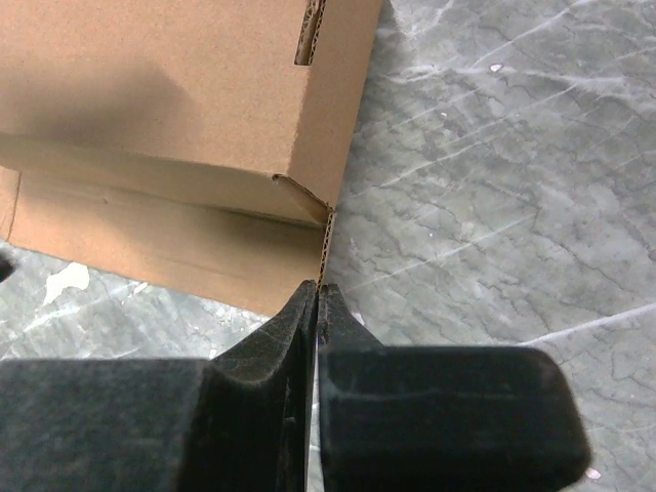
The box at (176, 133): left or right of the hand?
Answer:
Left
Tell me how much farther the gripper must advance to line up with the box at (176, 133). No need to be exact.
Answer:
2 cm
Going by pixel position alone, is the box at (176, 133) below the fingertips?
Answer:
No
